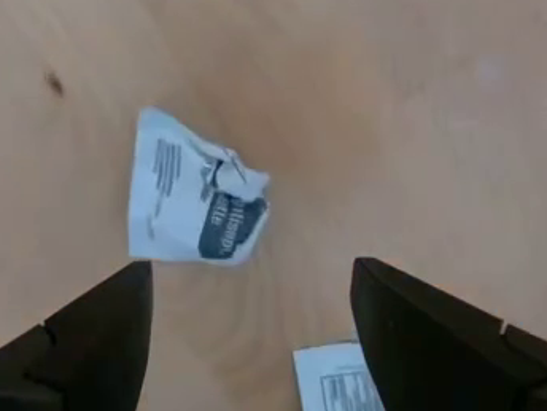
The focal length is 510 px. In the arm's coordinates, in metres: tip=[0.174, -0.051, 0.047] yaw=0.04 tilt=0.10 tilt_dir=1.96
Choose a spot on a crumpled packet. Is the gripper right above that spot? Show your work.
Crumpled packet: at (201, 207)
Where the gripper would land: (240, 215)
Gap right in the image ≈ -0.012 m
Gap up in the image ≈ 0.000 m
Image right, in the arm's axes = (cos(yaw), sin(yaw)) = (cos(0.04), sin(0.04)) = (0.999, 0.040)
Image up, in the arm's axes = (-sin(yaw), cos(yaw)) = (-0.040, 0.999)
Move = gap right * image right + gap up * image up = -0.012 * (0.999, 0.040) + 0.000 * (-0.040, 0.999) = (-0.012, 0.000) m
Goal = tip + move = (0.174, -0.051) + (-0.012, 0.000) = (0.162, -0.051) m
Distance to move = sqrt((-0.012)^2 + 0.000^2) = 0.012 m
Lined up (within 0.02 m)? 0.012 < 0.02, so yes
